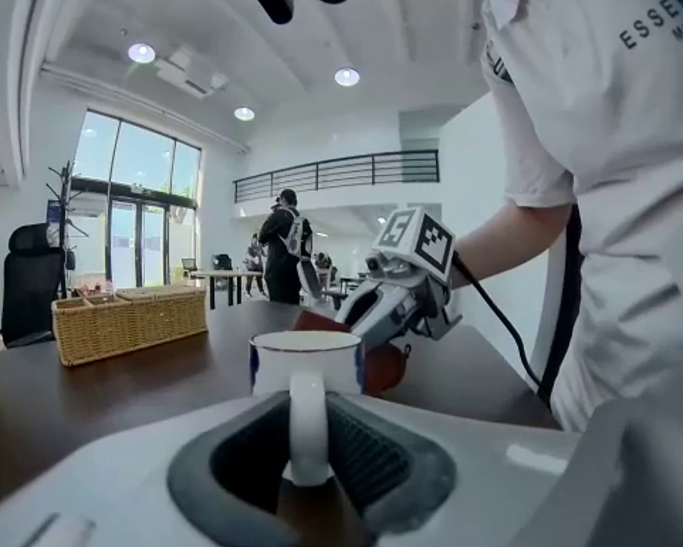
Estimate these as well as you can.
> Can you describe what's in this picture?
A wrist-level view shows a gripper at a white mug on a dark table, with a wicker basket to the left, a second gripper carrying black-and-white markers to the right, and people in a large white room behind.
> Distance of the spot at x=145, y=382 from the lens in cm? Round it. Tell me briefly.
The spot at x=145, y=382 sits about 19 centimeters away.
> Next: depth of the spot at x=200, y=255 minus depth of the spot at x=395, y=357. I need it in cm. Round it. Tell me briefly.
My estimate is 492 centimeters.
> From the camera's point of view, which is nearer: the spot at x=138, y=220 or the cloth at x=382, y=364? Tell me briefly.
The cloth at x=382, y=364 is the nearer one.
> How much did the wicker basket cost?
I can't tell what the basket cost from the photo.
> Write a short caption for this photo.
A gripper reaches around the handle of a white mug on a dark table in a bright, high-ceilinged room.
> At what distance from the camera does the mug at x=307, y=361 appear in cm? Round it. Tell me briefly.
10 centimeters or so.
